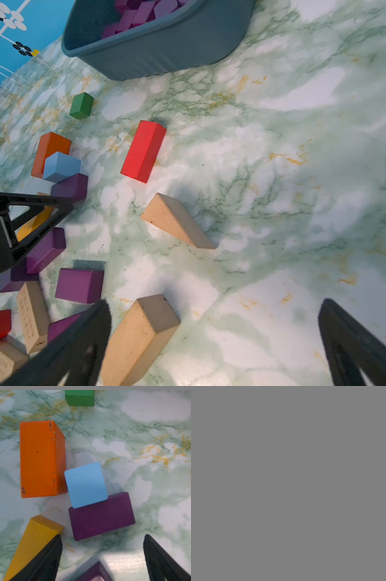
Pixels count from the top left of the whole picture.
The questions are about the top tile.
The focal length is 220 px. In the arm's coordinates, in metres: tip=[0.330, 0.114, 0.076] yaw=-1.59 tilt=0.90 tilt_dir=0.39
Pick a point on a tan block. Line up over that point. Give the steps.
Tan block: at (138, 338)
Going straight down, the gripper lands at: (253, 297)
Error right in the picture ≈ -0.075 m
Error up in the picture ≈ -0.026 m
Picture right, in the arm's axes = (cos(yaw), sin(yaw)) = (cos(-1.59), sin(-1.59)) = (-0.019, -1.000)
Picture up, in the arm's axes = (-sin(yaw), cos(yaw)) = (1.000, -0.019)
Move = error right · picture right + error up · picture up = -0.075 · (-0.019, -1.000) + (-0.026) · (1.000, -0.019) = (-0.025, 0.075) m
New position = tip + move = (0.330, 0.114) + (-0.025, 0.075) = (0.305, 0.189) m
Length of the move = √((-0.025)² + 0.075²) = 0.079 m
Lined up before moving (within 0.02 m)? 0.079 ≥ 0.02, so no
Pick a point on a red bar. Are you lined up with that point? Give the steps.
Red bar: at (143, 151)
Going straight down, the gripper lands at: (253, 297)
Error right in the picture ≈ -0.101 m
Error up in the picture ≈ 0.123 m
Picture right, in the arm's axes = (cos(yaw), sin(yaw)) = (cos(-1.59), sin(-1.59)) = (-0.019, -1.000)
Picture up, in the arm's axes = (-sin(yaw), cos(yaw)) = (1.000, -0.019)
Move = error right · picture right + error up · picture up = -0.101 · (-0.019, -1.000) + 0.123 · (1.000, -0.019) = (0.125, 0.099) m
New position = tip + move = (0.330, 0.114) + (0.125, 0.099) = (0.455, 0.213) m
Length of the move = √(0.125² + 0.099²) = 0.159 m
Lined up (within 0.02 m)? 0.159 ≥ 0.02, so no
